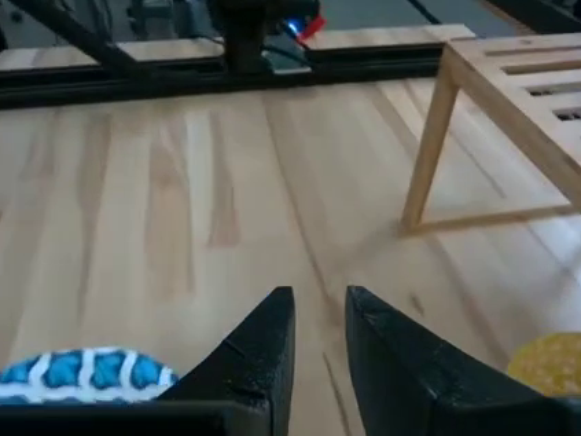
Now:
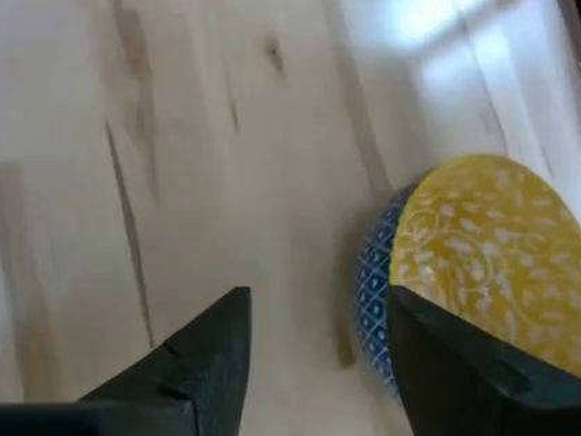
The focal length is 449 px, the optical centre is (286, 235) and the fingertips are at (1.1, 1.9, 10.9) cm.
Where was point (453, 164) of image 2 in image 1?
[544, 339]
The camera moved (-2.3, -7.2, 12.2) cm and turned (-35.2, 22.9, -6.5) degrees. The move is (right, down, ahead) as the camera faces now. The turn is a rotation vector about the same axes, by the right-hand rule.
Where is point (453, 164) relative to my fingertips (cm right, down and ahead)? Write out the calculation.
Same point in image 1: (544, 339)
Lens distortion: small
Corrected for the turn = (544, 339) rotated by (35.2, -22.9, 6.5) degrees = (346, 71)
Parallax in x = 346 - 453 = -107 px
Pixels from centre = 346 - 286 = 60 px
Depth = (focal length · move right - pixels from centre · move ahead) / parallax = (449 · (-2.3) - 60 · 12.2) / (-107) = (-1032.7 - 732) / (-107) = -1764.7 / (-107) = 16.5 cm
Right of the camera = (x - centre x) · depth / focal length = (453 - 286) · 16.5 / 449 = 6.1 cm
Down from the camera = (y - centre y) · depth / focal length = (164 - 235) · 16.5 / 449 = -2.6 cm
Offset = (right, down, depth) - fingertips = (6.1, -2.6, 16.5) - (1.1, 1.9, 10.9) = (5.0, -4.5, 5.6) cm
Between the fingers? no
